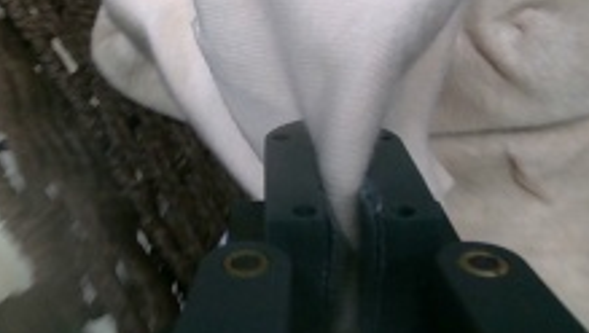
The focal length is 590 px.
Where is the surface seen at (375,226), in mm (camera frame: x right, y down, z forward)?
(11, 8, 84)

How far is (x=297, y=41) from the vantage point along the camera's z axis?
108 millimetres

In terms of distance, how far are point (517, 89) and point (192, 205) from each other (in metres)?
0.108

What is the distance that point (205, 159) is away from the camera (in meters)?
0.195

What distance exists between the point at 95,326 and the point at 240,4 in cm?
8.6

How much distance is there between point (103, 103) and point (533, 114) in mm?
137

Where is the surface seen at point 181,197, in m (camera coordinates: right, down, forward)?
(-0.038, 0.010, 0.198)

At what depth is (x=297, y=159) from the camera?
0.098 meters

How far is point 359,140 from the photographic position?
100 mm

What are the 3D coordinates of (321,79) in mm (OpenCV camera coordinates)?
(5, -16, 105)

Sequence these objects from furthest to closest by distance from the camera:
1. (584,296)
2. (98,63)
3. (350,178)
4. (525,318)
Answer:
(98,63), (584,296), (350,178), (525,318)

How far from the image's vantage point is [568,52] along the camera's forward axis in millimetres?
145

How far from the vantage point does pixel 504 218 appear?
0.533 feet

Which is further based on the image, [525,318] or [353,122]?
[353,122]

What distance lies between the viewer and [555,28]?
14.5cm

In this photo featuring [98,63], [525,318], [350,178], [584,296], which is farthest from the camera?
[98,63]

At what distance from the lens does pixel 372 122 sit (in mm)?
101

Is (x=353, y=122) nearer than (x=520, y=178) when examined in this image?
Yes

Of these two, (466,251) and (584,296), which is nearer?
(466,251)

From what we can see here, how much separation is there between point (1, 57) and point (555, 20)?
152 millimetres

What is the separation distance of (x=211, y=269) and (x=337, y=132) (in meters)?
0.039

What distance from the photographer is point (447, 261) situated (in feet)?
0.245

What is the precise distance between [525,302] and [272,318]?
28 millimetres
